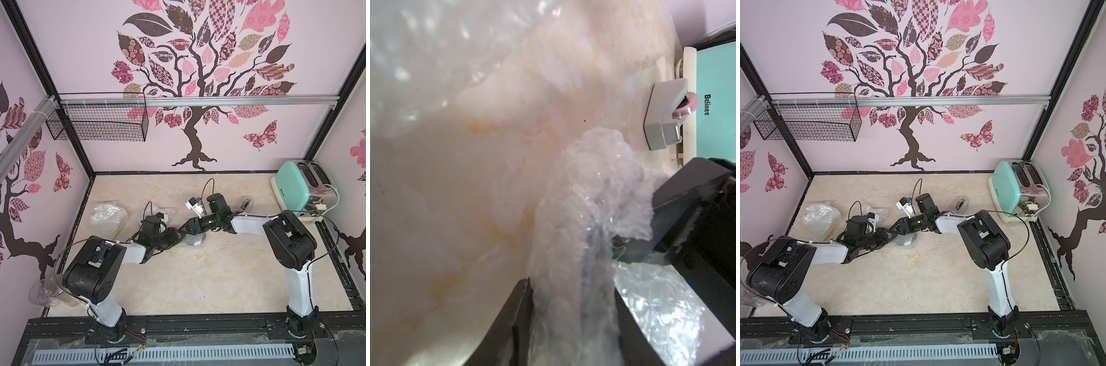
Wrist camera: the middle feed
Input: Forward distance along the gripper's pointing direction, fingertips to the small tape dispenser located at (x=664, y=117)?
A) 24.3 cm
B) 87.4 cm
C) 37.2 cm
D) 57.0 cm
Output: A
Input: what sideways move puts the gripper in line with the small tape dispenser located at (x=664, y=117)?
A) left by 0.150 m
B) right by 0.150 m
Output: B
